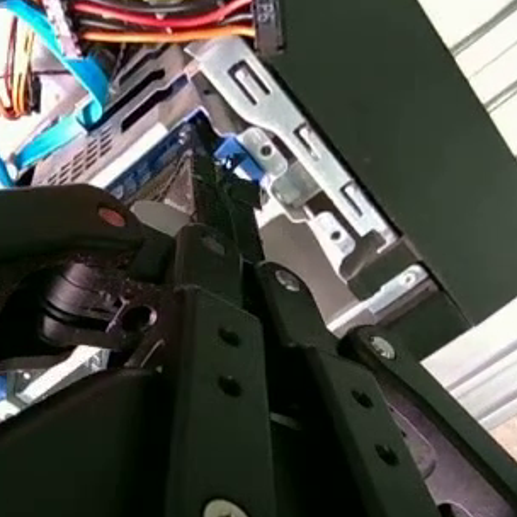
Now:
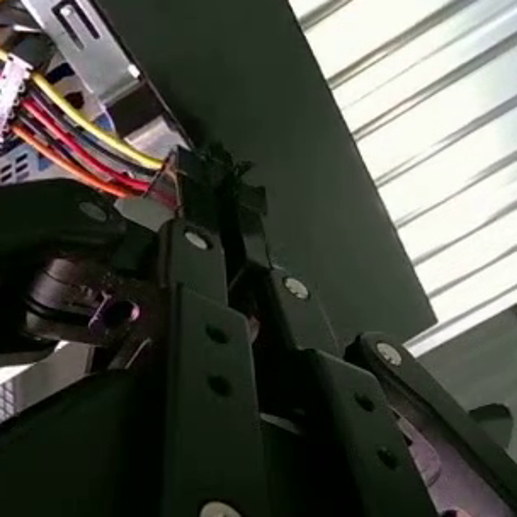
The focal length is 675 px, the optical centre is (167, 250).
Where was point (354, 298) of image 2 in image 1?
[464, 225]
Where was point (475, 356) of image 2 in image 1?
out of view
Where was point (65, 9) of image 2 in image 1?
out of view
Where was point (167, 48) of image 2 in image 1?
out of view
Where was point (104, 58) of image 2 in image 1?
out of view
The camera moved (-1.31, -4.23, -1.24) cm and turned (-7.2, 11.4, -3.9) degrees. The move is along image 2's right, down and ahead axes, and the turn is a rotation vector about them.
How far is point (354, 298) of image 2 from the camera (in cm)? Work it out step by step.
Match in image 1: (464, 225)
Lens distortion: small
Corrected for the turn = (464, 225) rotated by (7.2, -11.4, 3.9) degrees = (321, 158)
Shift in y = 158 − 298 = -140 px
Pixels from centre = 158 − 250 = -92 px
Depth = (focal length × move down − pixels from centre × move ahead) ÷ shift = (675 × (-4.23) − (-92) × (-1.24)) ÷ (-140) = (-2855.25 − 114.08) ÷ (-140) = -2969.33 ÷ (-140) = 21.2 cm
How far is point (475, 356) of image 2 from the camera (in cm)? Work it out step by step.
Match in image 1: out of view, so can't triangulate
Depth ≈ 178.6 cm
